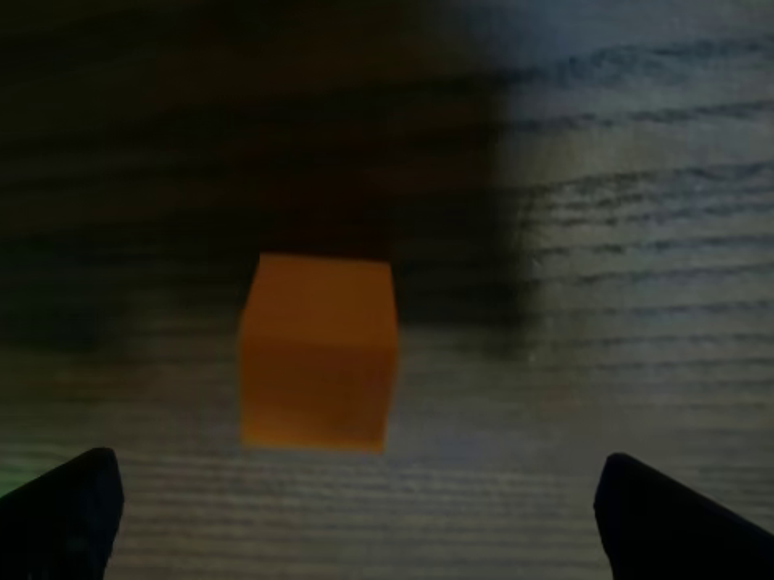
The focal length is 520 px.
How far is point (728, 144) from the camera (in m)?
0.09
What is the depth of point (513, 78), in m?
0.08
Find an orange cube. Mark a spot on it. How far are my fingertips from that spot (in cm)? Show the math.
Where the fingertips would meet: at (352, 484), depth ≈ 9.6 cm
Orange cube: at (318, 319), depth ≈ 8.5 cm
Forward = object depth − fingertip depth = 8.5 − 9.6 = -1.1 cm
Right of the fingertips ≈ -0.6 cm
Down from the fingertips ≈ -3.1 cm
Straight-line distance = √(forward² + right² + down²) = √((-1.1)² + (-0.6)² + (-3.1)²) = 3.3 cm
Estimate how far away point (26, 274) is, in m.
0.10
